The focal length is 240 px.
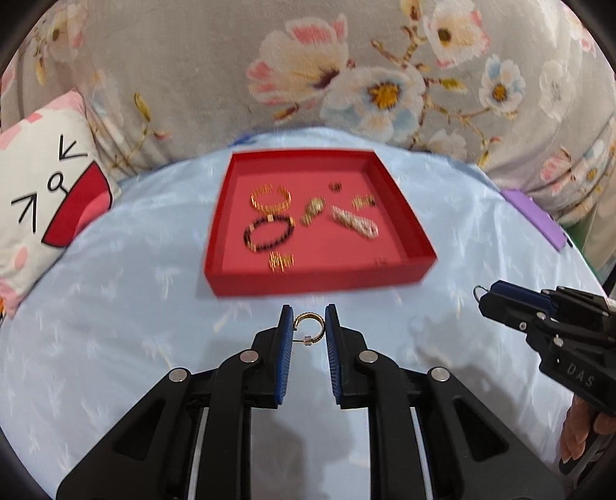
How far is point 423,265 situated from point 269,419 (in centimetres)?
21.2

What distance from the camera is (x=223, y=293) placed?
0.754ft

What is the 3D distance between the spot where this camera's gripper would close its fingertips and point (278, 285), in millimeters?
101

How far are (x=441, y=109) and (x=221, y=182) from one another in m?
0.48

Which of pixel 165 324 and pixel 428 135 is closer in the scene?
pixel 165 324

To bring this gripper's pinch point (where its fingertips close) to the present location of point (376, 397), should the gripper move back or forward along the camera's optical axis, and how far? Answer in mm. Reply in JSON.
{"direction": "back", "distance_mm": 72}

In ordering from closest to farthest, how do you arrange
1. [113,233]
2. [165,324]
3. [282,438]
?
[282,438], [165,324], [113,233]

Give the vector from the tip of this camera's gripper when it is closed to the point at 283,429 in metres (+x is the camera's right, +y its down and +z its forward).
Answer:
(-0.020, 0.107, 0.017)

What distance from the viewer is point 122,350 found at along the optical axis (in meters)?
0.17

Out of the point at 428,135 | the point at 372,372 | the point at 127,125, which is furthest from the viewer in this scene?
the point at 428,135

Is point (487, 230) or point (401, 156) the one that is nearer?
point (487, 230)

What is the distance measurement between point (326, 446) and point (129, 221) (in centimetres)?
40.5

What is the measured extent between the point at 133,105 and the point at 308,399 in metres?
0.55

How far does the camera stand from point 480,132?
16.53 inches

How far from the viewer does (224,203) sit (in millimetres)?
291

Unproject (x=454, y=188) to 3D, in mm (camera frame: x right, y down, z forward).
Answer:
(293, -124, 401)

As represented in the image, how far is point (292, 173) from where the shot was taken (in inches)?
15.47

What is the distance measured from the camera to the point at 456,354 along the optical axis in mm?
195

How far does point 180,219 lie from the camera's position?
32.3 centimetres

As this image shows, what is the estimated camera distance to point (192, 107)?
0.35 meters

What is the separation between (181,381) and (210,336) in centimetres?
15.8

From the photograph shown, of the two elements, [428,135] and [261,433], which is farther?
[428,135]

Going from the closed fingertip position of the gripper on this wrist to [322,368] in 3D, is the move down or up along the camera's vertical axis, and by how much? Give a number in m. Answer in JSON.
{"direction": "down", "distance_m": 0.070}

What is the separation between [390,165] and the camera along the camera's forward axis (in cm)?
41.7

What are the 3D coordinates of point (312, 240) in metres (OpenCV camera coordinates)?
(0.005, -0.011, 0.299)

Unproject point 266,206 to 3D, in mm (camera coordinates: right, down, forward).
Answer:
(-60, -63, 336)

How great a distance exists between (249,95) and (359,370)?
45.0 centimetres
